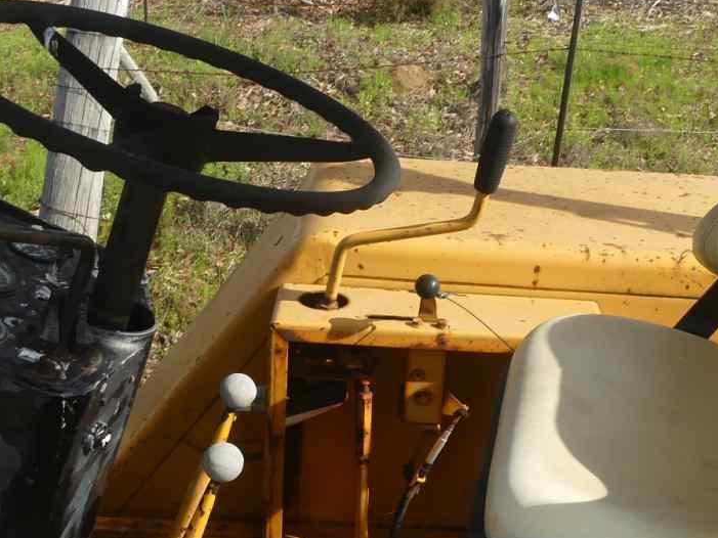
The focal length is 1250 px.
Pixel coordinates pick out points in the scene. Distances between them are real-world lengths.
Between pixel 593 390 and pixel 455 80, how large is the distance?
670 cm

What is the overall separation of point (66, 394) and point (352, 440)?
78cm

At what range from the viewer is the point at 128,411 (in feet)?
5.33

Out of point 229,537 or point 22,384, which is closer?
point 22,384

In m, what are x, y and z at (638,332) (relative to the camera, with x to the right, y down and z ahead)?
(0.46, 0.10, 2.02)

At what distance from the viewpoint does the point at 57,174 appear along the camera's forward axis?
356cm

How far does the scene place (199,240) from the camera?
537 cm

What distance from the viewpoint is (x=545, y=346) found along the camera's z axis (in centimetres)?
192

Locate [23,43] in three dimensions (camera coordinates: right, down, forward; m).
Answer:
(-2.60, -1.75, 9.85)

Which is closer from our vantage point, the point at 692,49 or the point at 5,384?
the point at 5,384

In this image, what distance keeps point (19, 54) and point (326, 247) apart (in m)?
7.77

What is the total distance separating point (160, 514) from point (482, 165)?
0.95 m

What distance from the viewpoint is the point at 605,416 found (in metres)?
1.81

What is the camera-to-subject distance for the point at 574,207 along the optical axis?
241 centimetres

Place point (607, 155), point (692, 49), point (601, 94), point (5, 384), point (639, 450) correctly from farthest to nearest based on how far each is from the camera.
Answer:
point (692, 49), point (601, 94), point (607, 155), point (639, 450), point (5, 384)

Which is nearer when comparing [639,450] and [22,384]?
[22,384]

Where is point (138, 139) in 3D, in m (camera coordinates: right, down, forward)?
(-0.26, -0.15, 1.48)

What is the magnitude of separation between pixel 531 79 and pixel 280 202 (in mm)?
7420

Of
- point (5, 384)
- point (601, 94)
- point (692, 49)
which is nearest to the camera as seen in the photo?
point (5, 384)

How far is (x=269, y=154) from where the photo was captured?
1.55 m

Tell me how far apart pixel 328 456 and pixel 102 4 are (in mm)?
1806

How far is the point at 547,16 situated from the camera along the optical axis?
36.0 ft

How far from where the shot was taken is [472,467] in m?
2.18
